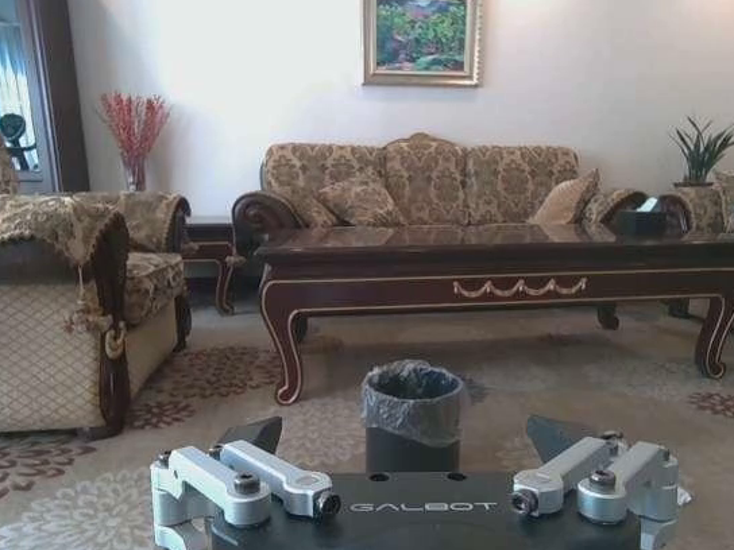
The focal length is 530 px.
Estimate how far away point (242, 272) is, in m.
3.076
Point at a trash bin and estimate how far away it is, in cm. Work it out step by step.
Position in the image: (405, 429)
Opposite edges: (363, 417), (459, 415)
Span in pixels = √((459 - 363)² + (417 - 415)²) = 96 px
Physical span ≈ 20.2 cm
Distance from the camera = focal length × physical span / span in pixels = 530 × 20.2 / 96 = 111.5 cm
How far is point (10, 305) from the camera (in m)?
1.320
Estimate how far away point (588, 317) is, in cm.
282.1
